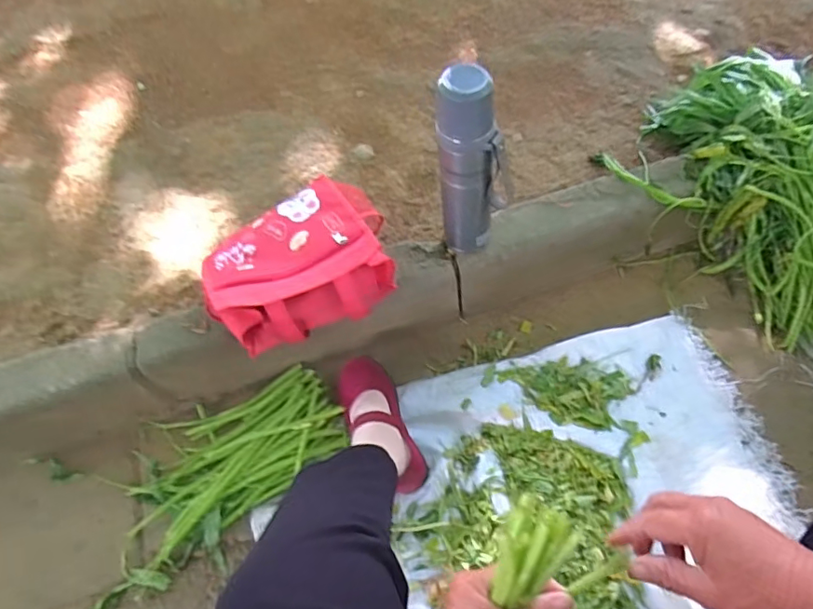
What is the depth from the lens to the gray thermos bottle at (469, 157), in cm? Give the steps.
Edges: (461, 62), (476, 251)
Physical size across the view ~ 26.2 cm
Size in the image = sqrt((476 - 461)**2 + (251 - 62)**2) = 190 px
Focal length ~ 530 px
Depth = focal length * physical size / size in the image = 530 * 26.2 / 190 = 73.1 cm
